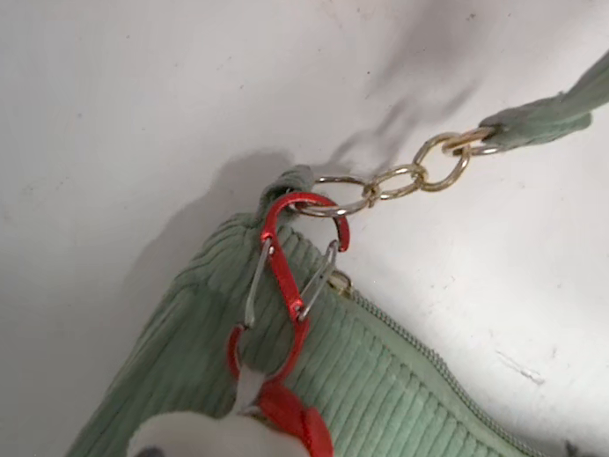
how far between the red carabiner seen at (283, 270) and point (245, 50)
No need to be exact.
approx. 9 cm

how far between point (525, 329) and point (107, 238)
No need to be exact.
approx. 14 cm

how far between point (431, 288) and point (23, 193)
No need to be exact.
approx. 14 cm

how far between point (17, 414) and point (291, 114)
No need to be exact.
approx. 12 cm

Is the gap between the camera and point (431, 288) smaller than 39 cm?
yes

Between the red carabiner seen at (283, 270) and point (17, 414), which is further from where the shot was taken?
point (17, 414)

